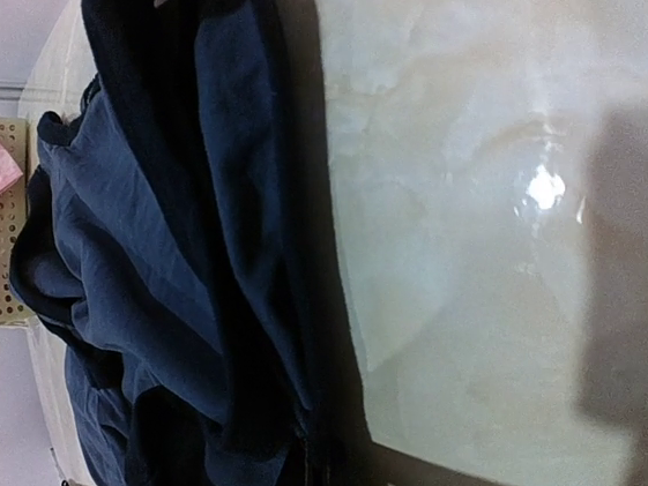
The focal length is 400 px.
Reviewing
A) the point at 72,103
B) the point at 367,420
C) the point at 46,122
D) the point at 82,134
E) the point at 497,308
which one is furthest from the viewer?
the point at 72,103

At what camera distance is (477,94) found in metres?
0.07

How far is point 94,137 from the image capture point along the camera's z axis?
16.4cm

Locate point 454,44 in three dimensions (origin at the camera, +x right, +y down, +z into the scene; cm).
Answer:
(2.6, -3.9, 6.8)

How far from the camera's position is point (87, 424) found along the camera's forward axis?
0.21 metres

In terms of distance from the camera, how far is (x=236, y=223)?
92 mm

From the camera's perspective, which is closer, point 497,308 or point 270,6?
point 497,308

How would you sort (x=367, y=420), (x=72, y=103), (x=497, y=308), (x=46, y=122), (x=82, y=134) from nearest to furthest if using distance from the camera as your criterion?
(x=497, y=308), (x=367, y=420), (x=82, y=134), (x=46, y=122), (x=72, y=103)

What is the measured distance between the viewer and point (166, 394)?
0.413ft

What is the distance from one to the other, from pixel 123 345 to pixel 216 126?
0.09 meters

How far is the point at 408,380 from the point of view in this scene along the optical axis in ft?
0.27

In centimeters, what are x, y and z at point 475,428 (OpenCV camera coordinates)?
(3.1, 3.8, 7.1)

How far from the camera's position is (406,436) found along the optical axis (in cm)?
8.1

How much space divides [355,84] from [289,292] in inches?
1.97

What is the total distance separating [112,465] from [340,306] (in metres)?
0.23

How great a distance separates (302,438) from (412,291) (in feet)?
0.15

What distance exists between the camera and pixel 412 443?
80 millimetres

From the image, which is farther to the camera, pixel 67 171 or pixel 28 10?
pixel 28 10

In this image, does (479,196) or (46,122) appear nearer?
(479,196)

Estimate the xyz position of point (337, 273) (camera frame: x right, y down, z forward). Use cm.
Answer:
(0.3, 0.7, 9.1)

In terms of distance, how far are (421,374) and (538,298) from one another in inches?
1.18

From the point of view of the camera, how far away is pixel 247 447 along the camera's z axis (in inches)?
3.85
